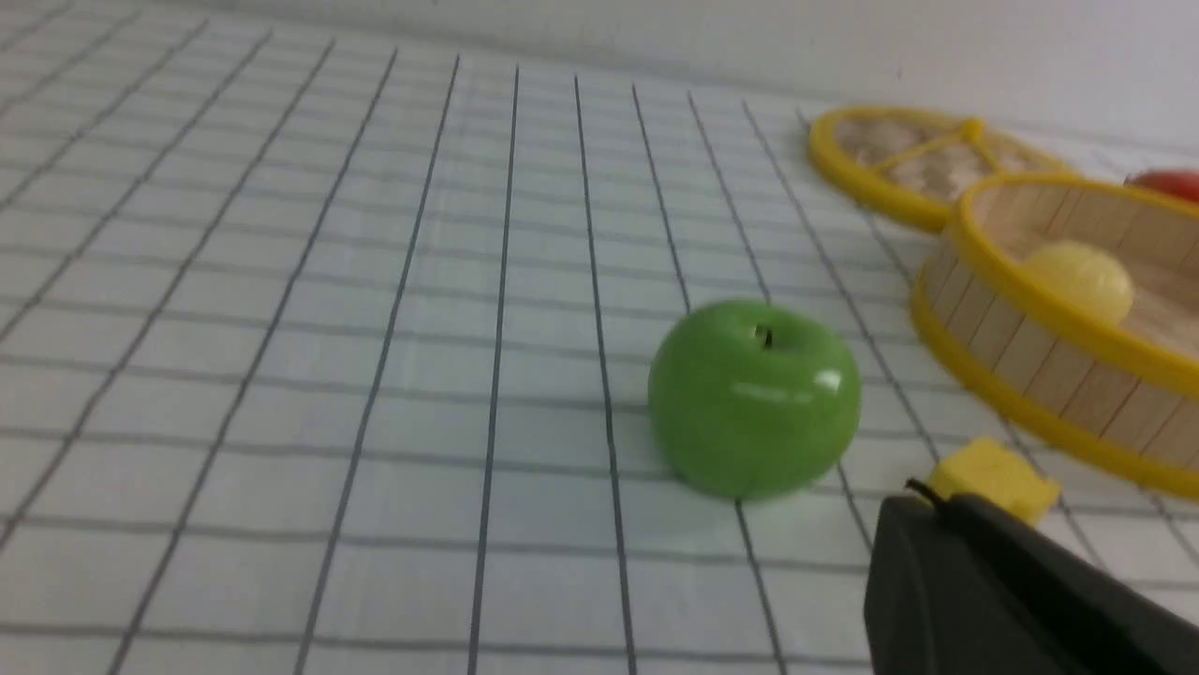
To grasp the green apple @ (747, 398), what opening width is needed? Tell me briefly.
Approximately 76 mm.

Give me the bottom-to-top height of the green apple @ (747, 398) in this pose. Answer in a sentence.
Its top is 66 mm up.

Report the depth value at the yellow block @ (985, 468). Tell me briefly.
Close to 316 mm.

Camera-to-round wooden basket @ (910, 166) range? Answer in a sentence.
The camera is 594 mm from the round wooden basket @ (910, 166).

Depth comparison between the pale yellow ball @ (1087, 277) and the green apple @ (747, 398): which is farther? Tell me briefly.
The pale yellow ball, I'd say.

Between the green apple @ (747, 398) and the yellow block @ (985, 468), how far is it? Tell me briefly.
Somewhere around 100 mm.

